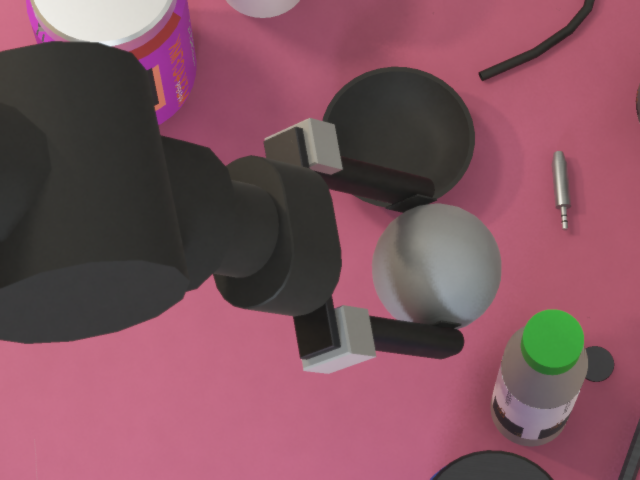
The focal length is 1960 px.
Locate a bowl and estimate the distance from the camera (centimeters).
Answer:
[404, 125], 113.5 centimeters

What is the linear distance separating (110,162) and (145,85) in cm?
5.6

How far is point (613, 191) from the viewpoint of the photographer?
1124 millimetres

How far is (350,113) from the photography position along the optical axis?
1130mm

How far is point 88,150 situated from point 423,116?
0.397 meters

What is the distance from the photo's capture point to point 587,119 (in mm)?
1140

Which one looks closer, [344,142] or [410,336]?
[410,336]

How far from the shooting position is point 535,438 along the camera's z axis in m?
1.055

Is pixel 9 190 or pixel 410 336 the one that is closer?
pixel 9 190

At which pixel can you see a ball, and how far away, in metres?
[436, 266], 0.976 metres

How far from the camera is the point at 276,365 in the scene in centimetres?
108.8

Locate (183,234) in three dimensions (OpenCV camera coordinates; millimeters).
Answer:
(-57, -2, 817)

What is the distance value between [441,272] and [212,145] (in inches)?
8.39

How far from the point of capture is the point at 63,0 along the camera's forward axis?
1040 mm

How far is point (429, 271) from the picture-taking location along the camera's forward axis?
977 millimetres

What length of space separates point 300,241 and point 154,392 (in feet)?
0.763

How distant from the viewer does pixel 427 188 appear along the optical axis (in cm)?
100.7

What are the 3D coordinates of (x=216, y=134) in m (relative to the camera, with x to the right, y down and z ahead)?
(-0.060, -0.061, 1.138)

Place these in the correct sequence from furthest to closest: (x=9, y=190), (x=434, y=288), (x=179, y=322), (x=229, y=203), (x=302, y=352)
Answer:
(x=179, y=322)
(x=434, y=288)
(x=302, y=352)
(x=229, y=203)
(x=9, y=190)
